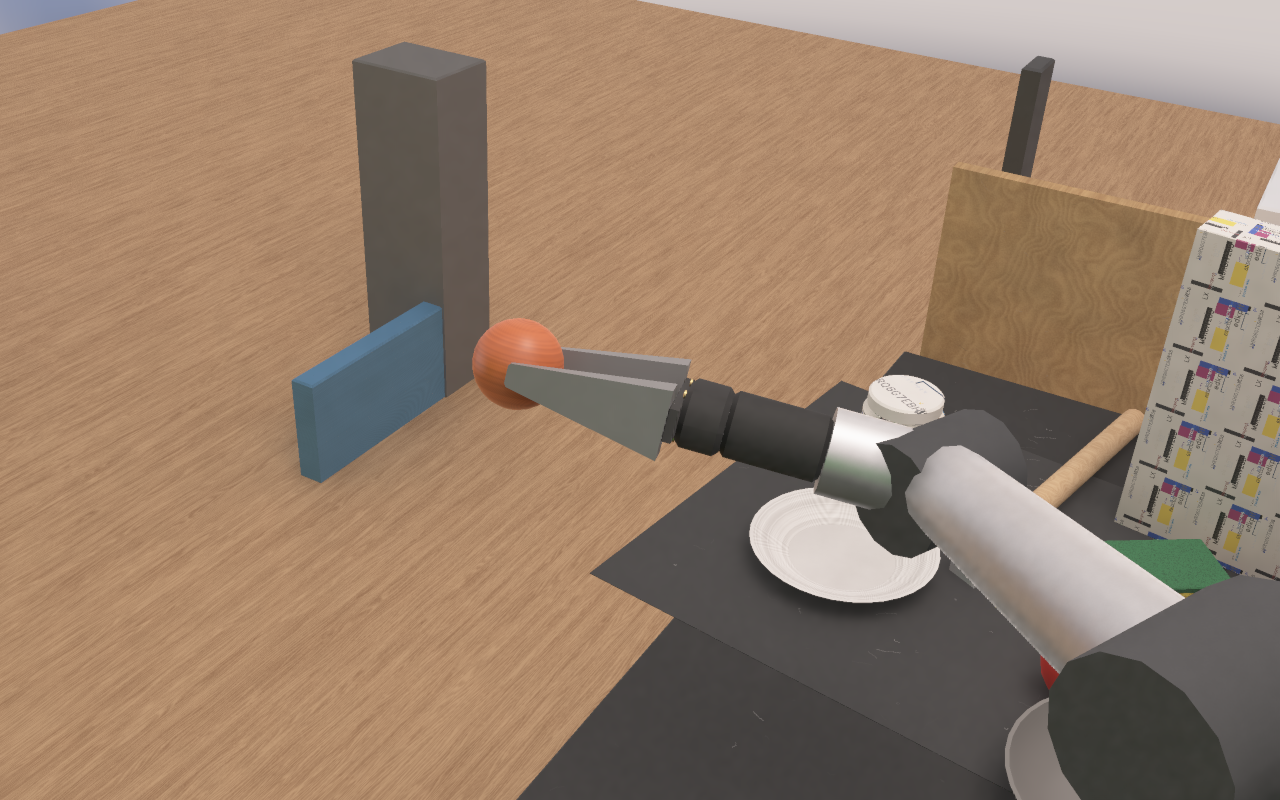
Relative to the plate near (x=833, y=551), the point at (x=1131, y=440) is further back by one hundred ninety millimetres.
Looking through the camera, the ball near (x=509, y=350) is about seven hundred ninety-one millimetres away.
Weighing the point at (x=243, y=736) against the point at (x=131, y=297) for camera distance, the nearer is the point at (x=243, y=736).
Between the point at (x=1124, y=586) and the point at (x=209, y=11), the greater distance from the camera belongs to the point at (x=209, y=11).
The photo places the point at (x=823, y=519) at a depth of one thousand one hundred eighty-one millimetres.
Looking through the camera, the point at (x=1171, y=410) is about one thousand one hundred thirty-three millimetres away.
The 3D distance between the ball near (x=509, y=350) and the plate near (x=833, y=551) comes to four hundred sixty millimetres.
